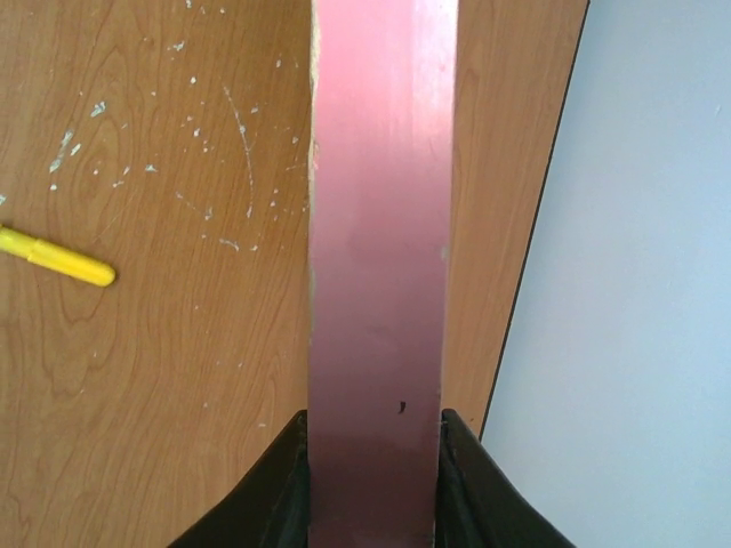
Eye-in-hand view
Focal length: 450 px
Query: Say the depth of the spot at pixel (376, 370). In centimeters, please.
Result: 7.5 cm
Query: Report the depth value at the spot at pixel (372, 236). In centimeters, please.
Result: 7.2 cm
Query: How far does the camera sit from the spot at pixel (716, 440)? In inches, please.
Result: 19.6 in
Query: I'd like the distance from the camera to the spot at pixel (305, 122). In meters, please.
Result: 0.428 m
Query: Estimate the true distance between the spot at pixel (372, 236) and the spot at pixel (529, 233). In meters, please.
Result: 0.663 m
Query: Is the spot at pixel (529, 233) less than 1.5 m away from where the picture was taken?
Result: Yep
